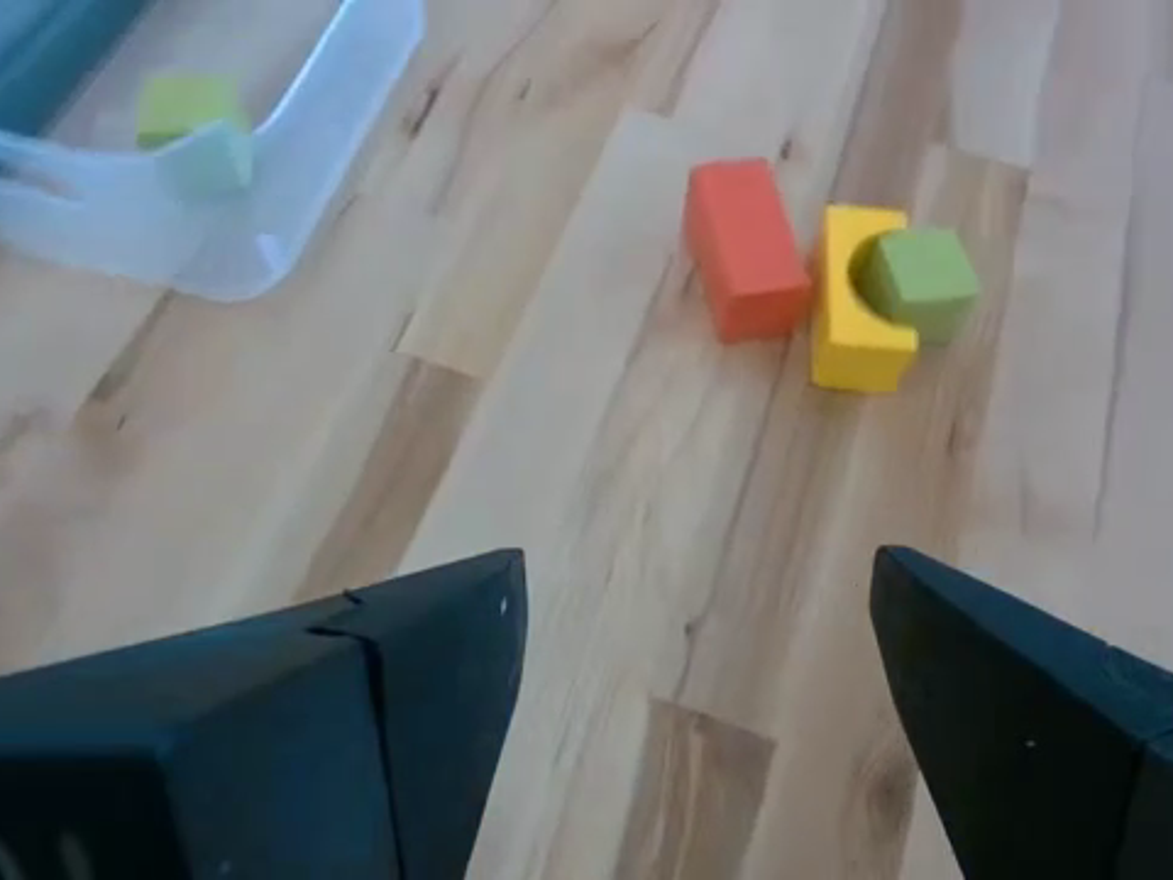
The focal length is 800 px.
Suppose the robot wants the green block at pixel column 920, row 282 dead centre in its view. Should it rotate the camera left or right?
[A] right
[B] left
[A] right

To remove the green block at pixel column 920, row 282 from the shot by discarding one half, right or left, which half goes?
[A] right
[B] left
[A] right

